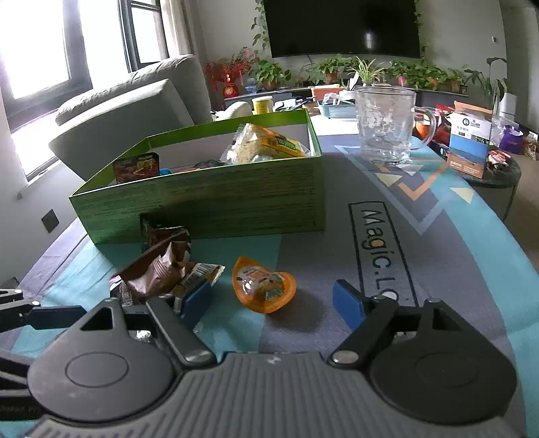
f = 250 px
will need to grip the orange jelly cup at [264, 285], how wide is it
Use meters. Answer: I'd estimate 0.039 m.
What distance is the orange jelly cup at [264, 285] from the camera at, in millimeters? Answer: The orange jelly cup at [264, 285] sits about 144 mm away.
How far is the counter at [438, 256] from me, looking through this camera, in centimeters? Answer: It's about 16.3 cm away.
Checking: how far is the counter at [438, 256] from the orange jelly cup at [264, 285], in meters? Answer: About 0.135 m, straight-line.
